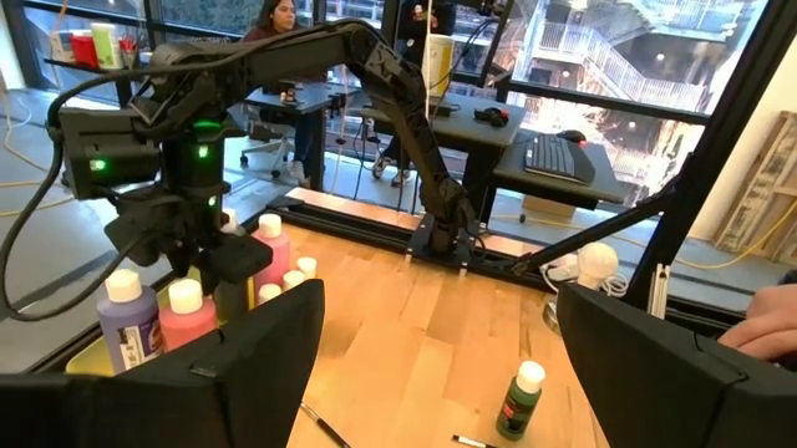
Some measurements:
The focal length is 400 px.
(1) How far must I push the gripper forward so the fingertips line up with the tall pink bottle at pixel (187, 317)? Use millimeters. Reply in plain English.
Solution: 227 mm in the pointing direction.
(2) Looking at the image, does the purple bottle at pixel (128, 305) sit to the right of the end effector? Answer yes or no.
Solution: No.
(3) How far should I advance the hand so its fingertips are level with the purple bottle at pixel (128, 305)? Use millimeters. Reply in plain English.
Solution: About 235 mm along the axis.
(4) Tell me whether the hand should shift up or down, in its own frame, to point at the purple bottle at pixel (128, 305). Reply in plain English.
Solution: Shift down.
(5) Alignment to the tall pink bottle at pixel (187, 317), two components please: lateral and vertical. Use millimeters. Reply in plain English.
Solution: I'd say 213 mm left and 152 mm down.
